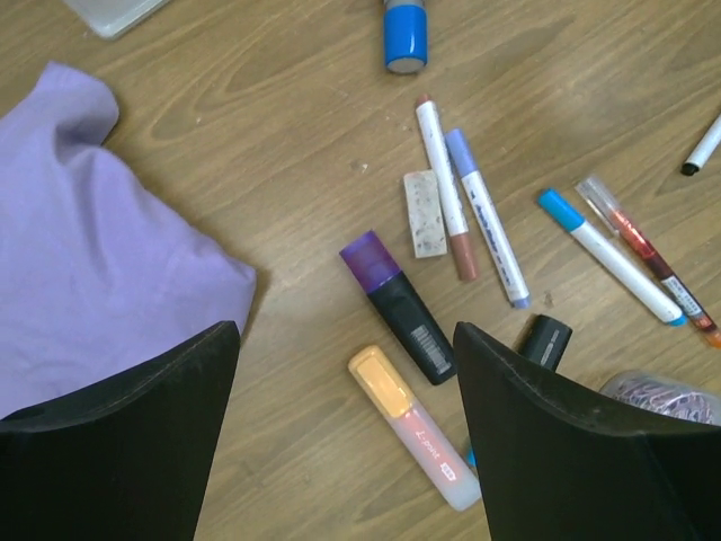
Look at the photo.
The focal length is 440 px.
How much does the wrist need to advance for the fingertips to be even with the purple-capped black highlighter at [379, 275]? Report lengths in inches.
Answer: That'd be 3.7 in.
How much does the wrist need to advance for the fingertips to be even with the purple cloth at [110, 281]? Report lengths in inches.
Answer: That'd be 2.9 in.
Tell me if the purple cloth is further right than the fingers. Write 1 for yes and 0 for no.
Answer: 0
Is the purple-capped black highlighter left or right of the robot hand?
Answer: That's right.
